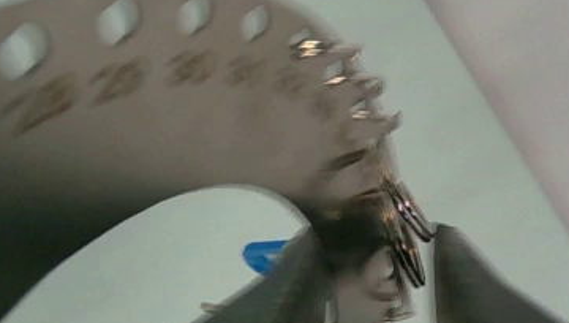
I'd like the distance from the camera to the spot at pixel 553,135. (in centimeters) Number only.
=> 59.6
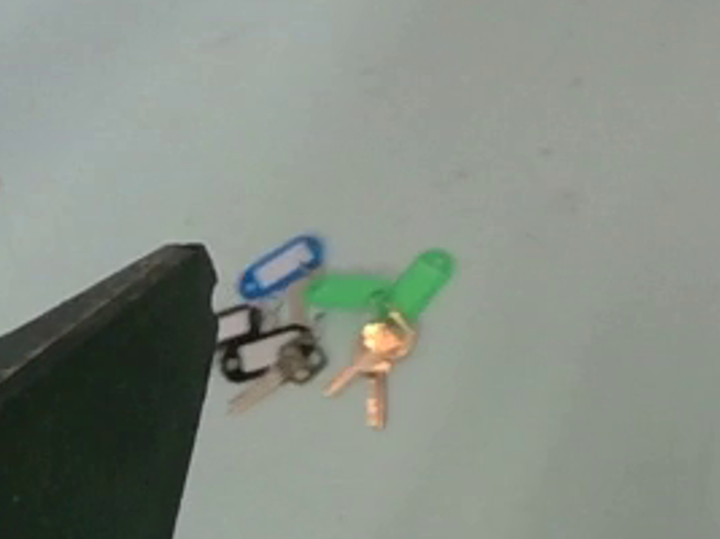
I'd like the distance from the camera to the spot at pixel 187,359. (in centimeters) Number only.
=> 14.5
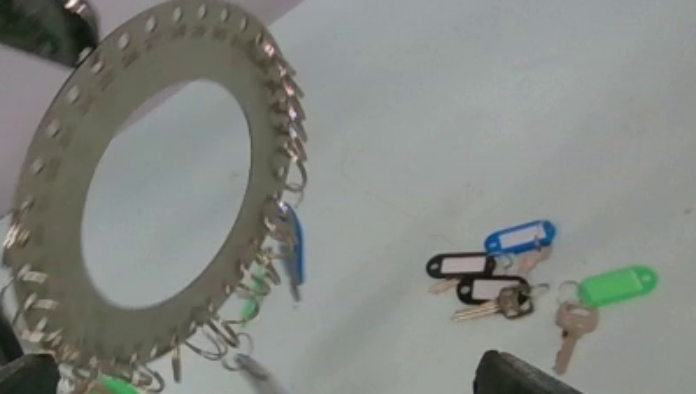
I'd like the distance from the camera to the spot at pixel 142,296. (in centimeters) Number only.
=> 61.4
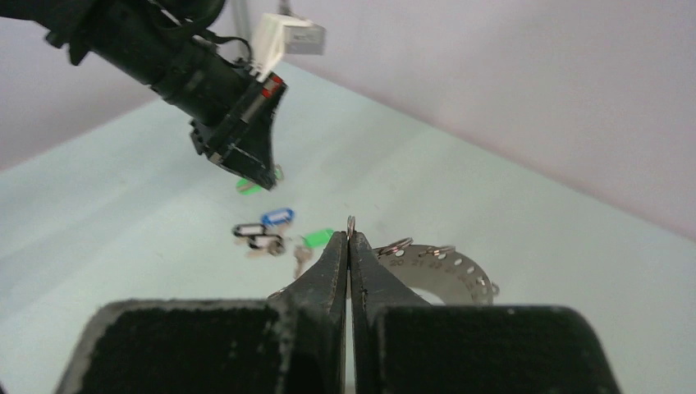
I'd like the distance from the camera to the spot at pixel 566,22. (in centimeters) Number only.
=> 48.0
